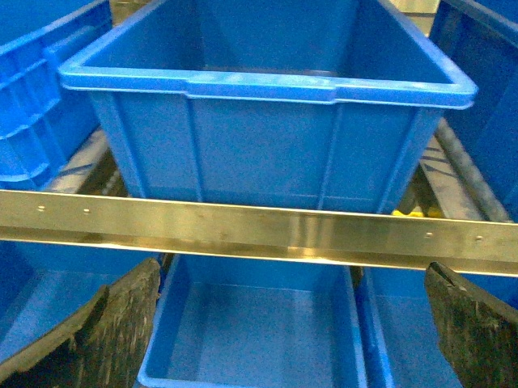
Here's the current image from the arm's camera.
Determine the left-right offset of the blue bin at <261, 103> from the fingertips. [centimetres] 0.6 centimeters to the left
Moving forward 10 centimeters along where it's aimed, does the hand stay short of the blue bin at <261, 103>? yes
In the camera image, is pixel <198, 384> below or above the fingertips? below
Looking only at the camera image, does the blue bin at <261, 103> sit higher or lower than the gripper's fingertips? higher
